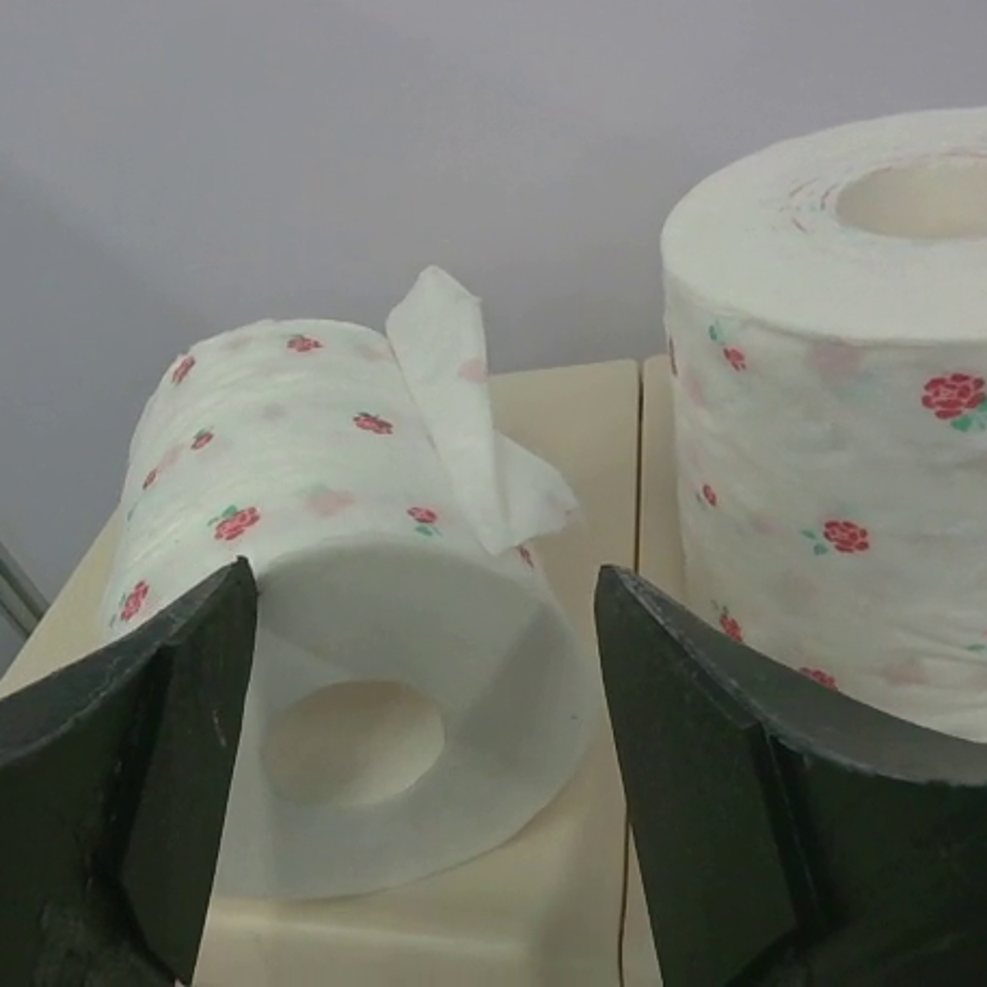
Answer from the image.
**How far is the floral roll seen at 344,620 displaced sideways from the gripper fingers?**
left: 16 millimetres

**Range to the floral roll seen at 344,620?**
about 160 millimetres

